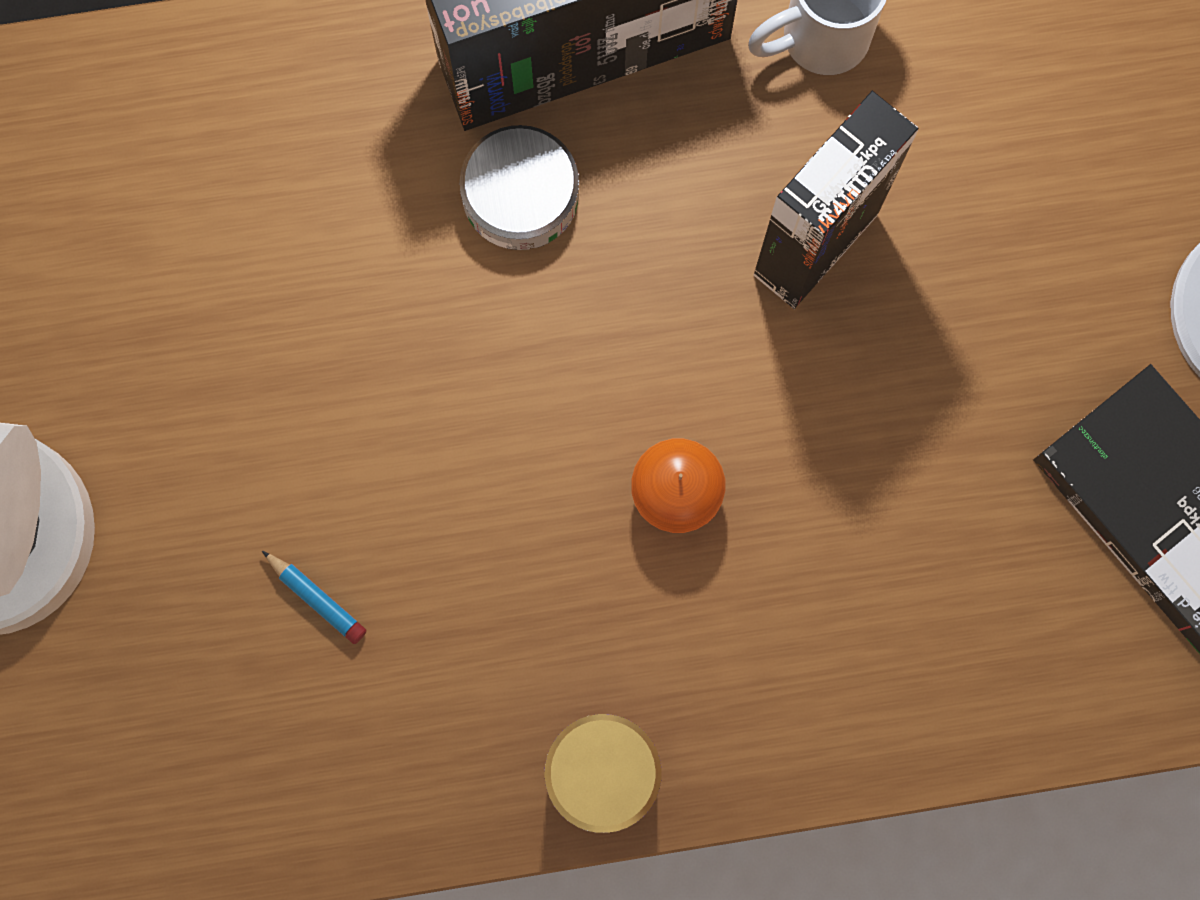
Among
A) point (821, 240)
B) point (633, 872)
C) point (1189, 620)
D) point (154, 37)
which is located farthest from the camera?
point (633, 872)

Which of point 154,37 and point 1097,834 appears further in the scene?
point 1097,834

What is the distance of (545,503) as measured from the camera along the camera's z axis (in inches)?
51.95

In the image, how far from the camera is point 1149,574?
50.49 inches

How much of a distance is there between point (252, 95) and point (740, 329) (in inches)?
15.70

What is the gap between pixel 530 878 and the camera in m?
2.130

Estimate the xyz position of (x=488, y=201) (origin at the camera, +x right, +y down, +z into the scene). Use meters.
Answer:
(-0.079, -0.176, 1.325)

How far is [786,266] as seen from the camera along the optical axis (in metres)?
1.278

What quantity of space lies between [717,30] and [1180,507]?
0.472 meters

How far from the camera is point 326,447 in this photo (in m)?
1.327

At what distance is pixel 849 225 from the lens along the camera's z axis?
1.253 metres

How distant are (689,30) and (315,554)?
1.505 ft

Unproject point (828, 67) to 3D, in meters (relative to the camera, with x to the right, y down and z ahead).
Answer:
(0.167, -0.280, 1.366)

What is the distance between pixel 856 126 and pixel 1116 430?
0.980 ft

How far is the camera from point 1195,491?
1.293 m

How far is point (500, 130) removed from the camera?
1336 millimetres

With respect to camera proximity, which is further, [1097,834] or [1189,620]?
[1097,834]
